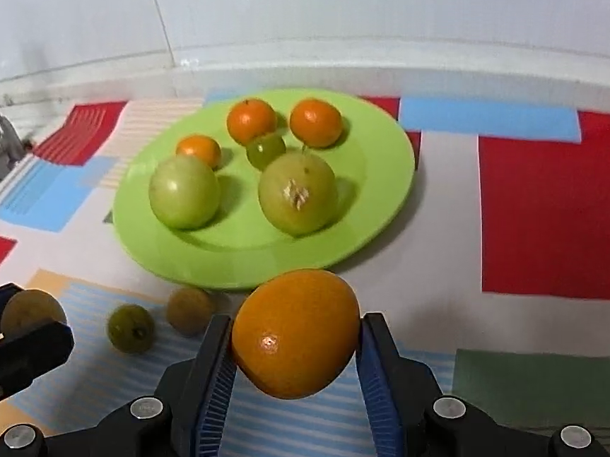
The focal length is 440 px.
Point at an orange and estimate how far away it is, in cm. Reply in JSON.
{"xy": [295, 329], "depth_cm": 10.6}
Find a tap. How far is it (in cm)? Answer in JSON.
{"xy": [5, 145], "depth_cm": 44.9}
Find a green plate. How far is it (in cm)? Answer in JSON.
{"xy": [237, 253], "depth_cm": 26.6}
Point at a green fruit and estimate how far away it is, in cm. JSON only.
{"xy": [131, 326], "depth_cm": 21.8}
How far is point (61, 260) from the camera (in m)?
0.300
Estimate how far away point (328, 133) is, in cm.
32.3
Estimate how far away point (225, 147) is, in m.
0.364
